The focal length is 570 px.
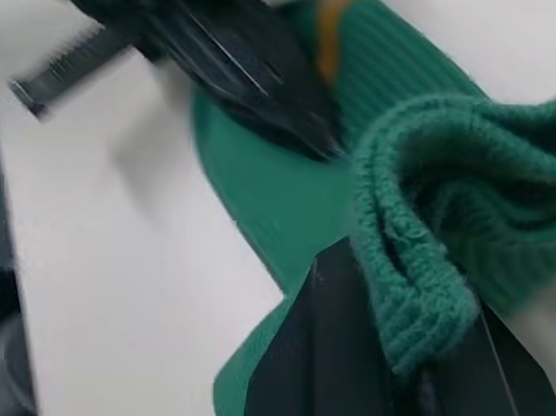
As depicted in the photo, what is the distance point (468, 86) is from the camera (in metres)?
0.147

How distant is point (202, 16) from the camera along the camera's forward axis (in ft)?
0.574

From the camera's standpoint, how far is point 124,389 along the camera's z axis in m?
0.175

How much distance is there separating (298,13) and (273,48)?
2.1 cm

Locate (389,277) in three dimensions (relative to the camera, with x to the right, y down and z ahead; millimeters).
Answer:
(13, 8, 63)

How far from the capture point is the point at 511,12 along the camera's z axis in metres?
0.182

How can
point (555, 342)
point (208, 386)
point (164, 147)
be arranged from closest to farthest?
1. point (555, 342)
2. point (208, 386)
3. point (164, 147)

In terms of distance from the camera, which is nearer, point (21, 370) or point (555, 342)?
point (555, 342)

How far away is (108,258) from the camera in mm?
201

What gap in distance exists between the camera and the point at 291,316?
0.236 feet

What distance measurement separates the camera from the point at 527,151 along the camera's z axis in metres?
0.075

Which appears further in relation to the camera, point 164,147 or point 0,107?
point 0,107

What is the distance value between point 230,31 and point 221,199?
0.171ft

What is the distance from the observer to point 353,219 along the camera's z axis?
0.070 meters

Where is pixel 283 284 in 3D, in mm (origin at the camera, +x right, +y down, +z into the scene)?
(2, 21, 155)

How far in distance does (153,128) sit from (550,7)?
14.8 centimetres

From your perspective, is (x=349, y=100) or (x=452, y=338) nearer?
(x=452, y=338)

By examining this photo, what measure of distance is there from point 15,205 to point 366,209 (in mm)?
201

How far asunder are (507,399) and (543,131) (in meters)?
0.038

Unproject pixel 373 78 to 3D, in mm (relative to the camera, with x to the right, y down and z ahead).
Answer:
(28, -38, 165)

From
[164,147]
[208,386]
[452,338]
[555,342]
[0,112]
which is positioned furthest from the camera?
[0,112]

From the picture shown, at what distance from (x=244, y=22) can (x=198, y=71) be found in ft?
0.069

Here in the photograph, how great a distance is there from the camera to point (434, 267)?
6.3 centimetres
